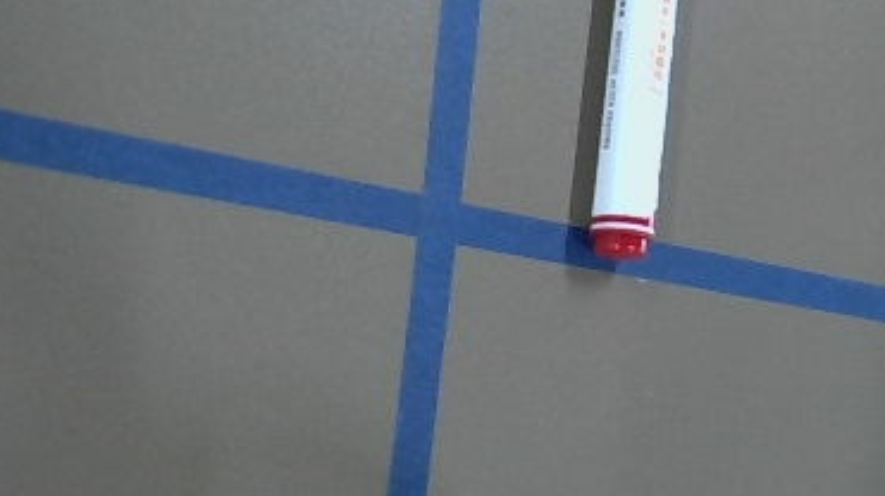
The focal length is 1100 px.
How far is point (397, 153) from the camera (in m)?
0.253
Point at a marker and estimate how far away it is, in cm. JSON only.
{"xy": [642, 44], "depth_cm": 26.5}
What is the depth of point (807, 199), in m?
0.302
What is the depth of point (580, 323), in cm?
27.4
